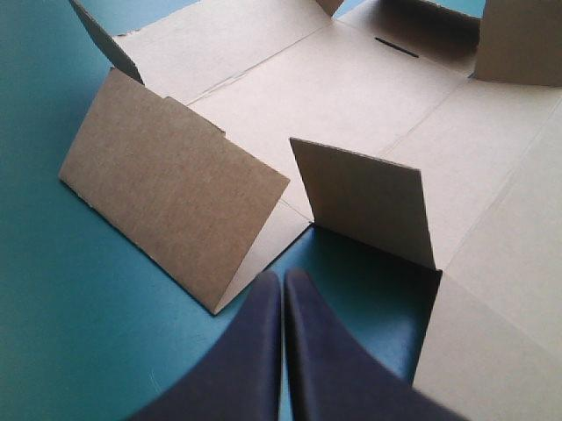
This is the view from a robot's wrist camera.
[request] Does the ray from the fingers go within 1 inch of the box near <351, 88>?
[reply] No
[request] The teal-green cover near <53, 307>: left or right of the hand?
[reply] left
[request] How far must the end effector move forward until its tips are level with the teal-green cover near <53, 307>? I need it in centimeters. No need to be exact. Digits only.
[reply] 14
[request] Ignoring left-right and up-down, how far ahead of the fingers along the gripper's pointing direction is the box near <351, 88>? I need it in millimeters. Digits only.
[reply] 373
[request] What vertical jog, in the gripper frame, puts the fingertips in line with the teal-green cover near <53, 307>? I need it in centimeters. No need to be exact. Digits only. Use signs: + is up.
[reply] -10
